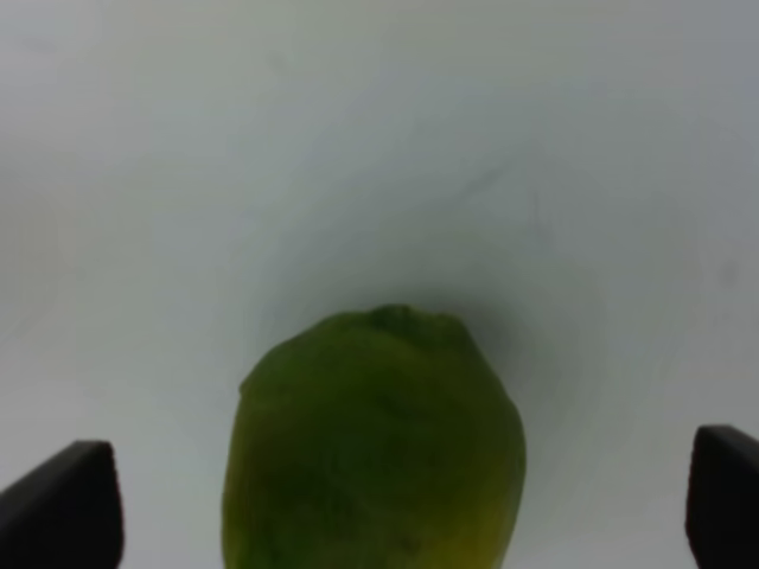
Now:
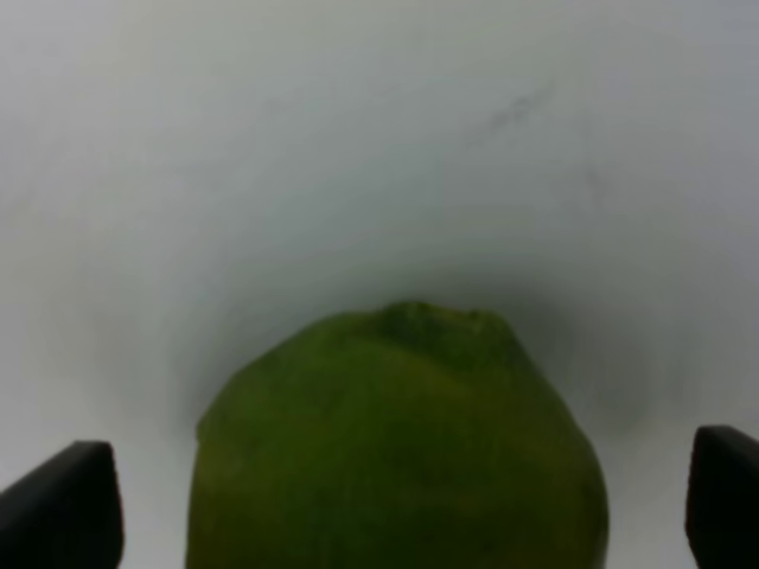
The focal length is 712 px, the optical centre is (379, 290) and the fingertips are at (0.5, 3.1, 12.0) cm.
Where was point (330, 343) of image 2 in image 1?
[334, 333]
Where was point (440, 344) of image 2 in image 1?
[414, 333]
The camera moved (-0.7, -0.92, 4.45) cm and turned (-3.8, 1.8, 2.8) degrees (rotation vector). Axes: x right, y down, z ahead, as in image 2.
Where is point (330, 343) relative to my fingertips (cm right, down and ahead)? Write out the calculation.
In image 1: (334, 333)
Lens distortion: small
Corrected for the turn = (334, 333) rotated by (3.8, -1.8, -2.8) degrees = (313, 288)
Shift in y = 288 − 343 = -55 px
Pixels from centre = 288 − 290 = -2 px
Depth = (focal length × move down − pixels from centre × move ahead) / shift = (712 × (-0.92) − (-2) × 4.45) / (-55) = (-655.04 − (-8.9)) / (-55) = -646.14 / (-55) = 11.7 cm
Right of the camera = (x − centre x) × depth / focal length = (330 − 379) × 11.7 / 712 = -0.8 cm
Down from the camera = (y − centre y) × depth / focal length = (343 − 290) × 11.7 / 712 = 0.9 cm
Offset = (right, down, depth) − fingertips = (-0.8, 0.9, 11.7) − (0.5, 3.1, 12.0) = (-1.3, -2.2, -0.3) cm
Between the fingers? no
